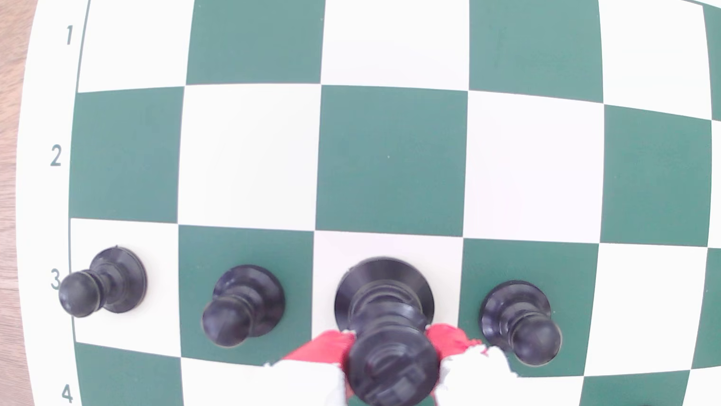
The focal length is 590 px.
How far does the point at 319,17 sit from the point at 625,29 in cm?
8.5

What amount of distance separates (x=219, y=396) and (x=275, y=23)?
10.3 cm

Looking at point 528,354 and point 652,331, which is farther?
point 652,331

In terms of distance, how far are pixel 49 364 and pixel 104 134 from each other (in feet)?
0.25

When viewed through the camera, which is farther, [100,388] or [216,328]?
[100,388]

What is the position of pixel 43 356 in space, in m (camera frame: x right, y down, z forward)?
(-0.102, 0.048, 0.155)

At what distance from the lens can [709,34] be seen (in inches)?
5.50

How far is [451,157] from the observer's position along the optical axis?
0.479ft

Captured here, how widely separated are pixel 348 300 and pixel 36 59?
12.2 cm

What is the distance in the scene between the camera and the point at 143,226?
0.496 ft

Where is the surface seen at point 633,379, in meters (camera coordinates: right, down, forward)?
(0.079, 0.050, 0.145)

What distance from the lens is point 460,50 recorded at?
0.14m

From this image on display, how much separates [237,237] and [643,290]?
0.365 feet

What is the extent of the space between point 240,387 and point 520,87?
0.360ft

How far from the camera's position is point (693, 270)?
0.14 meters

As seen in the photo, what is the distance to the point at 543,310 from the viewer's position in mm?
140

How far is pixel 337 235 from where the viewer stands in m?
0.15

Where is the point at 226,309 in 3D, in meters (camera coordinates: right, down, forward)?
(-0.029, 0.023, 0.122)

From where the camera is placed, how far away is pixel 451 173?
0.479ft

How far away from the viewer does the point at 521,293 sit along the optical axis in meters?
0.14

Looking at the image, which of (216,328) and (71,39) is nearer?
(216,328)
